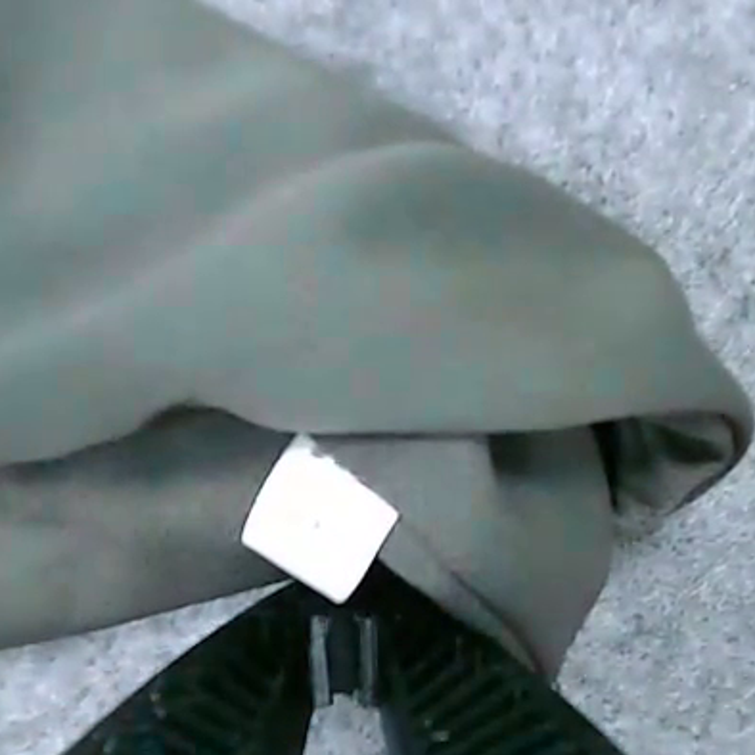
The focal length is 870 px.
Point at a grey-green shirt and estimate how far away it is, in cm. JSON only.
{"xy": [181, 288], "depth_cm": 12.1}
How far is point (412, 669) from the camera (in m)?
0.136
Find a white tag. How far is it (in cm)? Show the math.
Position in the image: (317, 516)
Edges: (265, 483), (375, 557)
Size in pixels = √((375 − 265)² + (557 − 483)²) = 133 px
Actual size ≈ 2.1 cm
Depth = focal length × actual size ÷ size in pixels = 870 × 2.1 ÷ 133 = 13.7 cm
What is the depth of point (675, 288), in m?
0.133
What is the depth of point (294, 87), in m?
0.130
